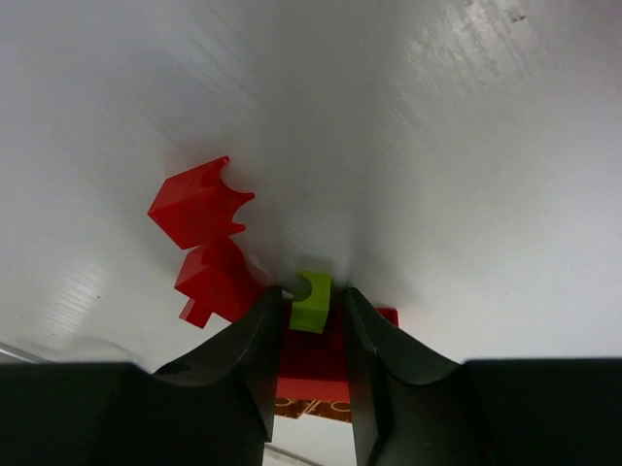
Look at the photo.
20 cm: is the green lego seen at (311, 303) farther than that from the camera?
nope
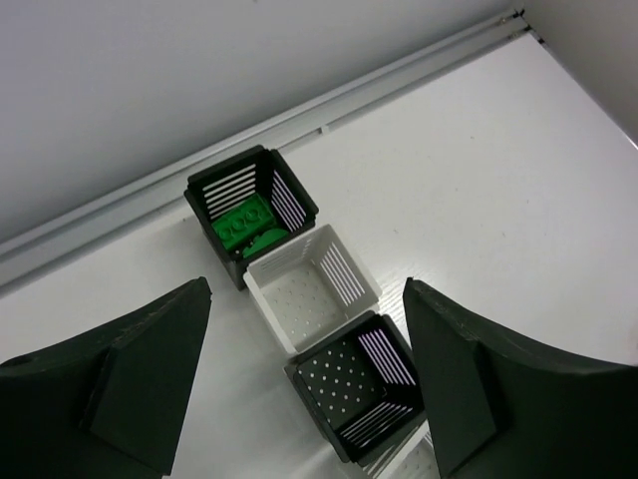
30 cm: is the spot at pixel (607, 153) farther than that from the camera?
yep
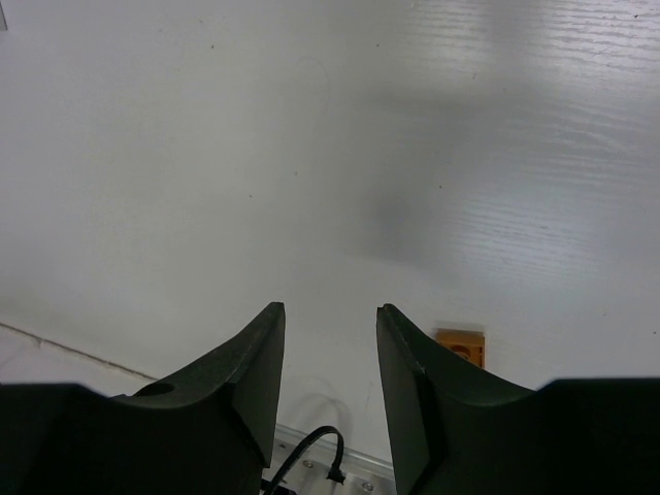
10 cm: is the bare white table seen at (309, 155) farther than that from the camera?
yep
